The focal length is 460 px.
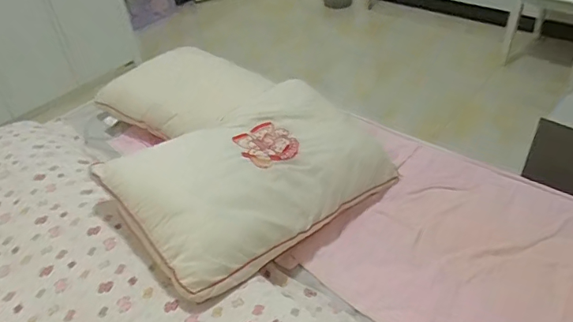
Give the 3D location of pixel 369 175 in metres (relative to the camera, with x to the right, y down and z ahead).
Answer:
(0.215, 0.038, 1.195)

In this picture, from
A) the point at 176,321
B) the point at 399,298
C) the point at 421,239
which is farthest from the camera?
the point at 421,239

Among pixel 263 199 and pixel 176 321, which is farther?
pixel 263 199

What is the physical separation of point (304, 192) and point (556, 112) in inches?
49.34

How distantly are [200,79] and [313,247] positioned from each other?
70.2 cm

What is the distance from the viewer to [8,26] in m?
2.19

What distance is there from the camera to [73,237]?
1006 mm

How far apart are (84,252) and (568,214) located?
3.670 ft

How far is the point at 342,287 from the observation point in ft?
3.30

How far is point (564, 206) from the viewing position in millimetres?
1137

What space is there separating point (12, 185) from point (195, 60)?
2.163ft

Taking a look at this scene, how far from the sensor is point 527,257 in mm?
1047

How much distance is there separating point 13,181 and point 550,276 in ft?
4.24

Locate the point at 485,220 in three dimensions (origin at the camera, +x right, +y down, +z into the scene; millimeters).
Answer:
(487, 146, 1130)

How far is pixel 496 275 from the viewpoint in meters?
1.02

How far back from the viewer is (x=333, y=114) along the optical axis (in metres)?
1.19

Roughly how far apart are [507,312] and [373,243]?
12.27 inches

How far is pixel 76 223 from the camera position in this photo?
1.03m

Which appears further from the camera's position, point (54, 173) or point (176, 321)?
point (54, 173)

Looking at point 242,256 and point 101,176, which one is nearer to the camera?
point 242,256

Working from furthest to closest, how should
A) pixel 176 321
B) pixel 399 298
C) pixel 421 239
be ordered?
pixel 421 239
pixel 399 298
pixel 176 321

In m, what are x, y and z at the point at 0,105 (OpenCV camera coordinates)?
(-1.397, -0.272, 2.257)

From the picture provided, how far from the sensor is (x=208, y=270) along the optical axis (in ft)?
2.83
